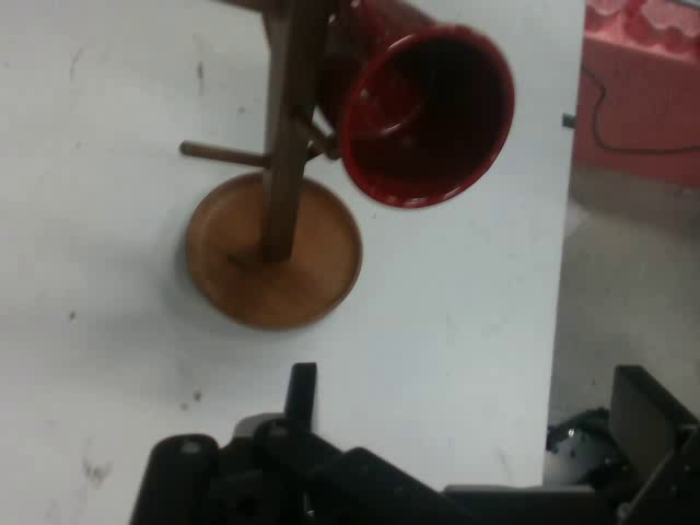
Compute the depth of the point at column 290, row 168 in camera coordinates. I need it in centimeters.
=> approximately 44.3 centimeters
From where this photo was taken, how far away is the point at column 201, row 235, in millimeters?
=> approximately 557 millimeters
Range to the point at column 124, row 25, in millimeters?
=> approximately 659 millimeters
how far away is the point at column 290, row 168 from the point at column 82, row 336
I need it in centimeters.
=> approximately 21.9 centimeters
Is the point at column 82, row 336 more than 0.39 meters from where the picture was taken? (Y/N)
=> Y
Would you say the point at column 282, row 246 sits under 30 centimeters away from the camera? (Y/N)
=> N
